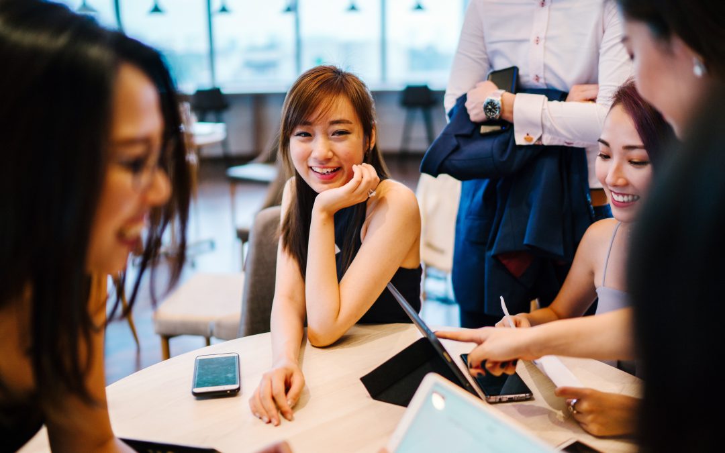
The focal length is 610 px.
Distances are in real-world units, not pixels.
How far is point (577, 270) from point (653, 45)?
3.37 feet

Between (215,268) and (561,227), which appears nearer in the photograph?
(561,227)

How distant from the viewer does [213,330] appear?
249 centimetres

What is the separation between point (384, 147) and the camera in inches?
356

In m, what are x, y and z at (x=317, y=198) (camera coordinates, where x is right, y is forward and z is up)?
(-0.13, 1.70, 0.08)

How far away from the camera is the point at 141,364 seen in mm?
3277

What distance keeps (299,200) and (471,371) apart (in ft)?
2.89

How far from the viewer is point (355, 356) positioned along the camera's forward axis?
1.53 metres

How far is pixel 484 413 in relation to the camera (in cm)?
84

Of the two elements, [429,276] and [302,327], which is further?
[429,276]

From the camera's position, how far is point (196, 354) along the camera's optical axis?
60.9 inches

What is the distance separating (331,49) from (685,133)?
28.3 ft

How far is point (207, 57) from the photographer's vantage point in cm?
859

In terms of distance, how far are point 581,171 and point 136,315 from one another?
3040 millimetres

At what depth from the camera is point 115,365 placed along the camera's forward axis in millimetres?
3271

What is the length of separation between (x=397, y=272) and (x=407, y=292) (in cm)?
7

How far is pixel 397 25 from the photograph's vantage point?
8.80 m

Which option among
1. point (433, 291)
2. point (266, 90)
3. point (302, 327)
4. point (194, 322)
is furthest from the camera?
point (266, 90)

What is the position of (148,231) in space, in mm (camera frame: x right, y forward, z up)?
(-379, 1076, -8)

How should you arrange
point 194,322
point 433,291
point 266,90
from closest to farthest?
point 194,322
point 433,291
point 266,90

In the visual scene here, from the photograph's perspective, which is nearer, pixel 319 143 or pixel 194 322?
pixel 319 143

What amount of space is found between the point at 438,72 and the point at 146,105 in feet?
28.5

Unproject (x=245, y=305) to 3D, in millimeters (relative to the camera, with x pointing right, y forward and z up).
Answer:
(-407, 2113, -273)
